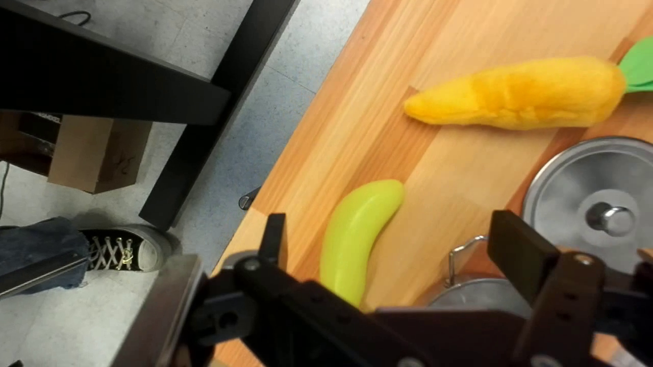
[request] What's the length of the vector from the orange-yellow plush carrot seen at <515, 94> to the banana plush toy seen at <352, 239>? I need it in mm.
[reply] 118mm
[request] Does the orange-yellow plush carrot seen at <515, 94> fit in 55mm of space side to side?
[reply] Yes
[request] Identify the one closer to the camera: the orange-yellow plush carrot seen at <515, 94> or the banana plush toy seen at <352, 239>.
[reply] The orange-yellow plush carrot
